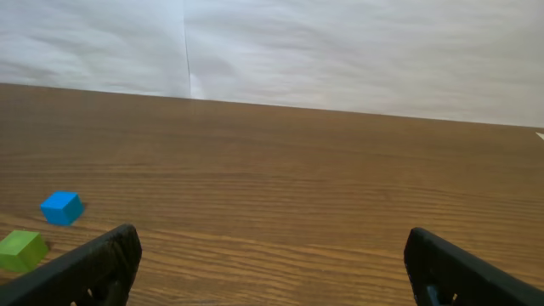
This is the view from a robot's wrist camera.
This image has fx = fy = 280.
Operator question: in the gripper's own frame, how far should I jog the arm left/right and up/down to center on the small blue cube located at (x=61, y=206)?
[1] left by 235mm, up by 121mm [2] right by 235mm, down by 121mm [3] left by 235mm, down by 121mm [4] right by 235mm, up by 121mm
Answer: [3] left by 235mm, down by 121mm
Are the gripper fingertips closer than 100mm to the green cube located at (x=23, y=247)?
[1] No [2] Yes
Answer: [1] No
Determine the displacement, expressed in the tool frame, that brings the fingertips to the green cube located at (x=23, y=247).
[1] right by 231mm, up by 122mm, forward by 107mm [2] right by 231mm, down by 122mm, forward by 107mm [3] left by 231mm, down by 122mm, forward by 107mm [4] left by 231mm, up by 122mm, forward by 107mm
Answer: [3] left by 231mm, down by 122mm, forward by 107mm
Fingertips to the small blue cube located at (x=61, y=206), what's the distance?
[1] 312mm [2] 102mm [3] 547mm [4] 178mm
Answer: [1] 312mm
